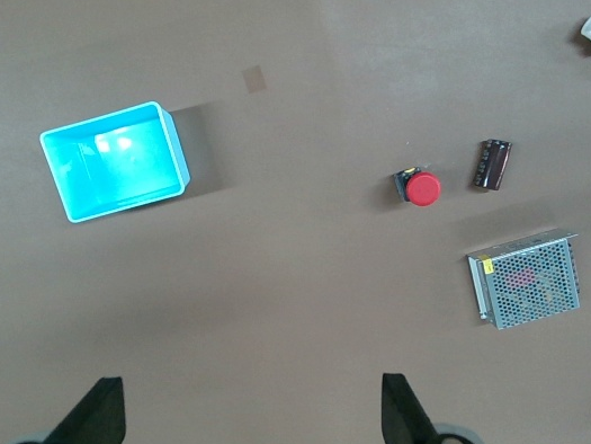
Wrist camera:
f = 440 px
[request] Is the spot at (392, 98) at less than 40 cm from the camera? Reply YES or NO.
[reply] NO
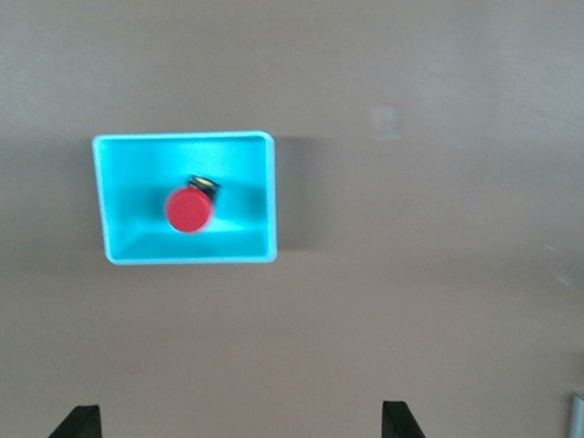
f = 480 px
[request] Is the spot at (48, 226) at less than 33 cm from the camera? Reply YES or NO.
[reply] NO
